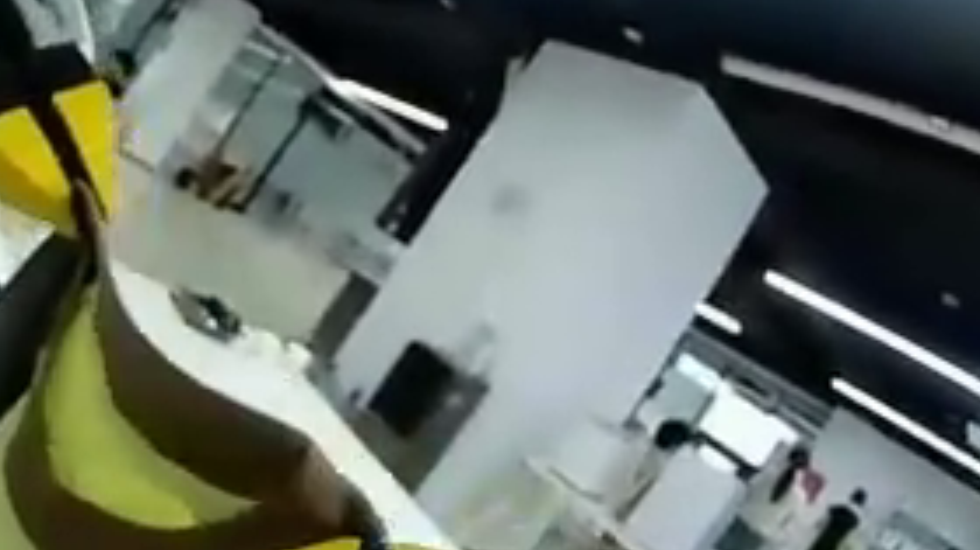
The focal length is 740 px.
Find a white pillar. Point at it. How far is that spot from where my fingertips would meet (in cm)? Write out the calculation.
Where the fingertips would meet: pixel (444, 524), depth ≈ 12.8 cm
White pillar: pixel (558, 271), depth ≈ 320.2 cm
Forward = object depth − fingertip depth = 320.2 − 12.8 = 307.4 cm
Right of the fingertips ≈ 76.2 cm
Down from the fingertips ≈ 16.2 cm
Total distance = √(forward² + right² + down²) = √(307.4² + 76.2² + 16.2²) = 317.1 cm
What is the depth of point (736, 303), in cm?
532.6
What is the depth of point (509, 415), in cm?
309.9
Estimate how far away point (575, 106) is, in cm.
355.8
